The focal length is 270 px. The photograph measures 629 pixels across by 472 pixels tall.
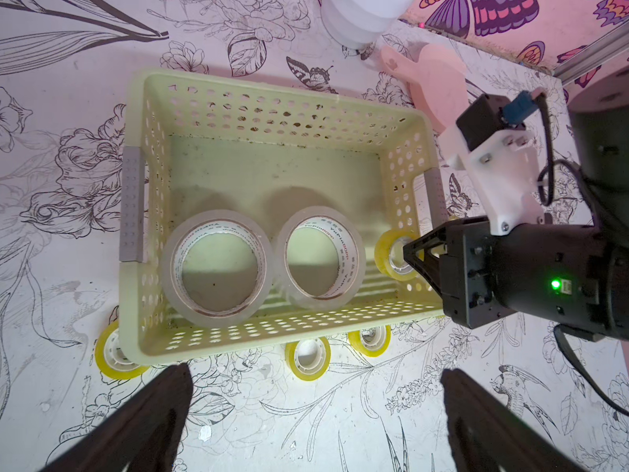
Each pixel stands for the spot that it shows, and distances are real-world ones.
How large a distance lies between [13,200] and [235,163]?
0.194m

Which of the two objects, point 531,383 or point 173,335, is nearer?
point 173,335

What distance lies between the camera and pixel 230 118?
0.275 metres

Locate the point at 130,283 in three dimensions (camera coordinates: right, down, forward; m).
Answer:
(-0.125, 0.030, 0.183)

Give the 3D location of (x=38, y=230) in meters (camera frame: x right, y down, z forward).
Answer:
(-0.245, -0.005, 0.237)

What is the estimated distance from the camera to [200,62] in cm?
31.4

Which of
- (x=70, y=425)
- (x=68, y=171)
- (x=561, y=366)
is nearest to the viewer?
(x=70, y=425)

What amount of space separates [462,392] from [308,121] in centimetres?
27.1

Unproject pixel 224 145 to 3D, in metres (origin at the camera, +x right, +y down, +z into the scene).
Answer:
(-0.103, -0.097, 0.304)

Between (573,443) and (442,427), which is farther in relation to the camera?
(573,443)

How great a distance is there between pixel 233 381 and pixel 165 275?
0.398 feet

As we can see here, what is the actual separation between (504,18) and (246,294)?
65.0 centimetres

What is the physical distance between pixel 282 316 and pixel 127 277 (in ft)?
0.484

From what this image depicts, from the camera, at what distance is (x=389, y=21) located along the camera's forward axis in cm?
35.0

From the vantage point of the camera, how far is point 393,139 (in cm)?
34.0

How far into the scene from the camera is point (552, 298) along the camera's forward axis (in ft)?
0.470

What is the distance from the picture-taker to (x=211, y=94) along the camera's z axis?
243mm

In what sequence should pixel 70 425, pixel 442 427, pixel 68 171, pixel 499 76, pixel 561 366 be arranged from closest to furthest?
1. pixel 70 425
2. pixel 68 171
3. pixel 442 427
4. pixel 561 366
5. pixel 499 76

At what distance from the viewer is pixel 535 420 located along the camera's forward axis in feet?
1.276

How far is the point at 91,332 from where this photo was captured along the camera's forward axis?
0.238 m

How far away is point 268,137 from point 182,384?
274mm

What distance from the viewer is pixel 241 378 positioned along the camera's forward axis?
27.0cm

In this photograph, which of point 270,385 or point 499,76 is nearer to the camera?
point 270,385
